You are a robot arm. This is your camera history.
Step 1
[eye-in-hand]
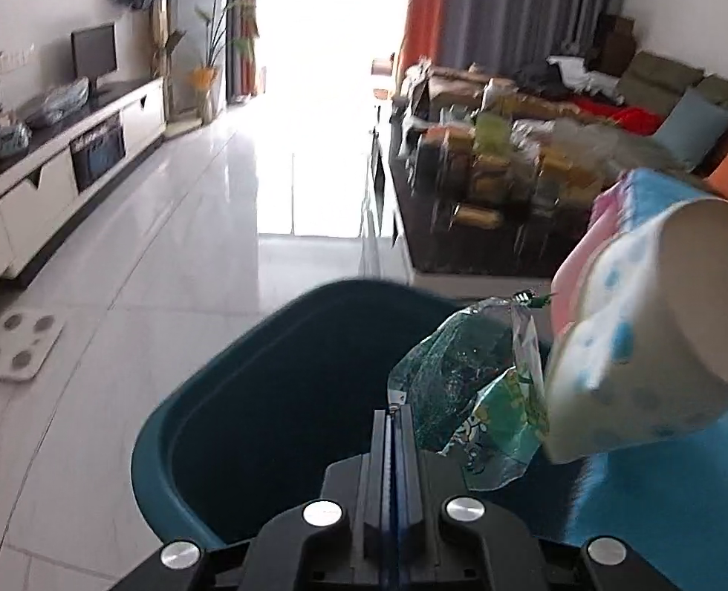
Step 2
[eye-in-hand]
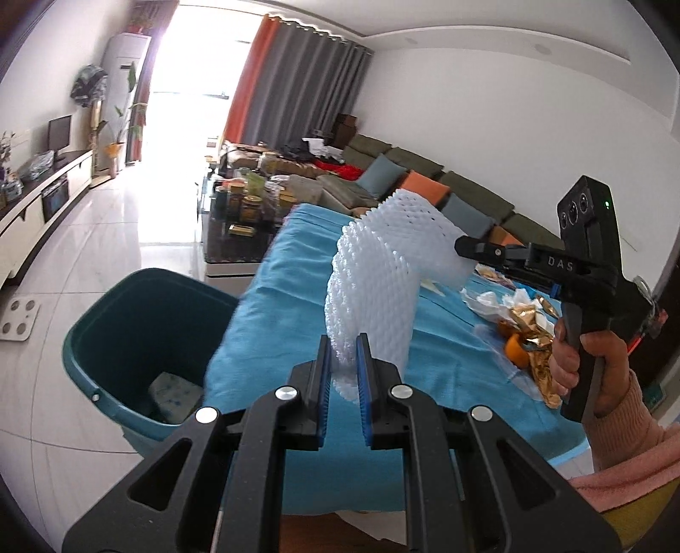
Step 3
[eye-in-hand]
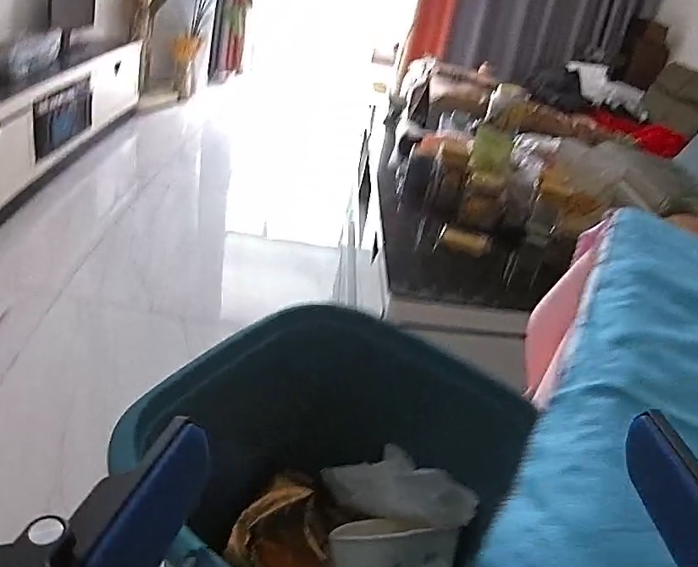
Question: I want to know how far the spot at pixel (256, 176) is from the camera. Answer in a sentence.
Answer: The distance from the camera to the spot at pixel (256, 176) comes out to 2.185 meters.

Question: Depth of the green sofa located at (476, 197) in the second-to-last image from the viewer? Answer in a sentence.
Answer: The depth of the green sofa located at (476, 197) in the second-to-last image is 1.734 meters.

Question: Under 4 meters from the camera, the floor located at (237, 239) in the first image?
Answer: Yes

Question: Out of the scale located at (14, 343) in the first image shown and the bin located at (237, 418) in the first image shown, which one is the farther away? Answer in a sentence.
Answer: Checking the scale located at (14, 343) in the first image shown against the bin located at (237, 418) in the first image shown, the farther from the camera turns out to be the scale.

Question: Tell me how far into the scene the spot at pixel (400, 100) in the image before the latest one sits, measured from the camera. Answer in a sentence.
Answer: From the lens, the spot at pixel (400, 100) in the image before the latest one is about 2.573 meters away.

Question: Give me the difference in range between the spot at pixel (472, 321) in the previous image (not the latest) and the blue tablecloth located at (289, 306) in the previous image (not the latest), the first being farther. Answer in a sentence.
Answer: Along the optical axis, the spot at pixel (472, 321) in the previous image (not the latest) is offset behind the blue tablecloth located at (289, 306) in the previous image (not the latest) by 0.094 meters.

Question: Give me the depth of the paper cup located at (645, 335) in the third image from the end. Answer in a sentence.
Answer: The distance from the camera to the paper cup located at (645, 335) in the third image from the end comes out to 0.088 meters.

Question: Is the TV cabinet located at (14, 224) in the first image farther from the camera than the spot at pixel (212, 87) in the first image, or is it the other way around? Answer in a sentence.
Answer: Comparing how far the TV cabinet located at (14, 224) in the first image and the spot at pixel (212, 87) in the first image are from the camera, the farther is the spot at pixel (212, 87) in the first image.

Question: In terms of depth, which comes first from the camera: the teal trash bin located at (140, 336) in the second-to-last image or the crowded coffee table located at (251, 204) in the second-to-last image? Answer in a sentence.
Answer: Comparing how far the teal trash bin located at (140, 336) in the second-to-last image and the crowded coffee table located at (251, 204) in the second-to-last image are from the camera, the nearer is the teal trash bin.

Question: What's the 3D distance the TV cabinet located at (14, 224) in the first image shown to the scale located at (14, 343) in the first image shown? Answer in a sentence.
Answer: The TV cabinet located at (14, 224) in the first image shown and the scale located at (14, 343) in the first image shown sit about 0.418 meters from each other.

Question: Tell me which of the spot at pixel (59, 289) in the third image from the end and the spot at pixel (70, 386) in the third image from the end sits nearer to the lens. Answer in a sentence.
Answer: Looking at the spot at pixel (59, 289) in the third image from the end and the spot at pixel (70, 386) in the third image from the end, what sits nearer the lens is the spot at pixel (70, 386) in the third image from the end.

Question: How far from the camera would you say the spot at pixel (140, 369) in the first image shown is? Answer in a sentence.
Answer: The estimated depth of the spot at pixel (140, 369) in the first image shown from the camera is 1.069 meters.

